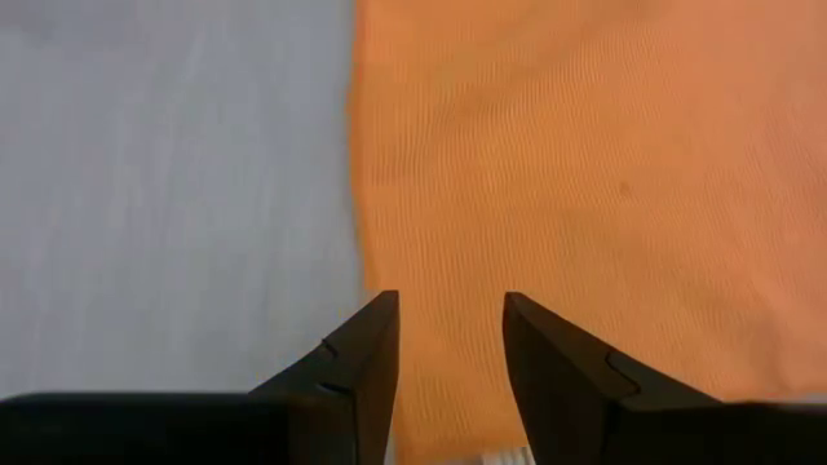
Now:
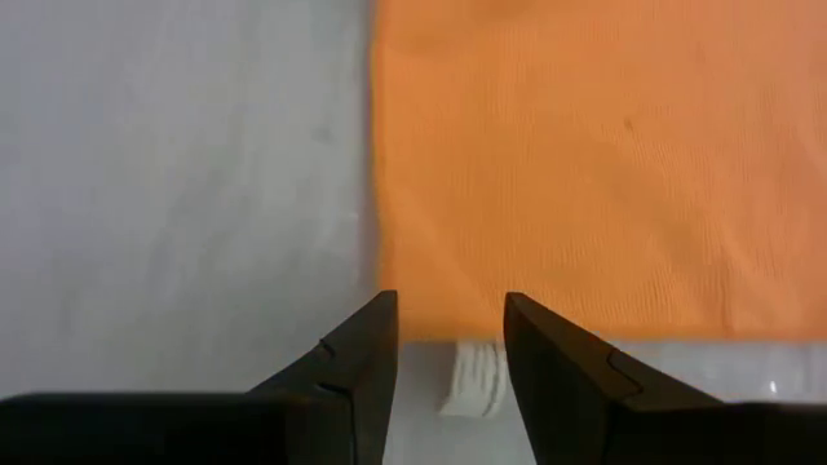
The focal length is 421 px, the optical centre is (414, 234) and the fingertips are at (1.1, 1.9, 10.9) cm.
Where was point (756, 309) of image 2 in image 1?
[814, 358]
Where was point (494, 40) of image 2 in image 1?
[472, 138]
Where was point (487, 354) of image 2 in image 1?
[518, 463]
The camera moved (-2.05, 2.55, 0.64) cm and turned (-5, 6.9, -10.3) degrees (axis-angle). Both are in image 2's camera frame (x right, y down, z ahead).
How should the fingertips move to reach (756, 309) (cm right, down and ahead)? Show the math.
In image 1: (814, 358)
Lens distortion: small
With the camera's turn undone = (814, 358) rotated by (5, -6.9, 10.3) degrees = (698, 366)
Parallax in x = 698 - 756 = -58 px
Pixels from centre = 698 - 414 = 284 px
Depth = (focal length × move right - pixels from centre × move ahead) / parallax = (421 × (-2.05) - 284 × 0.64) / (-58) = (-863.05 - 181.76) / (-58) = -1044.81 / (-58) = 18.0 cm
Right of the camera ≈ 14.9 cm
Down from the camera ≈ 3.2 cm
From the fingertips = (right, down, depth) - fingertips = (14.9, 3.2, 18.0) - (1.1, 1.9, 10.9) = (13.8, 1.3, 7.1) cm
If I closed now, would that point be between the fingertips? no
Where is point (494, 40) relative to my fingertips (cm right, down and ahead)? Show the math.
In image 1: (472, 138)
Lens distortion: small
With the camera's turn undone = (472, 138) rotated by (5, -6.9, 10.3) degrees = (442, 108)
Parallax in y = 108 - 40 = 68 px
Pixels from centre = 108 - 234 = -126 px
Depth = (focal length × move down - pixels from centre × move ahead) / parallax = (421 × 2.55 - (-126) × 0.64) / 68 = (1073.55 - (-80.64)) / 68 = 1154.19 / 68 = 17.0 cm
Right of the camera = (x - centre x) × depth / focal length = (494 - 414) × 17.0 / 421 = 3.2 cm
Down from the camera = (y - centre y) × depth / focal length = (40 - 234) × 17.0 / 421 = -7.8 cm
From the fingertips = (right, down, depth) - fingertips = (3.2, -7.8, 17.0) - (1.1, 1.9, 10.9) = (2.1, -9.7, 6.1) cm
If I closed now, would that point be between the fingertips? no
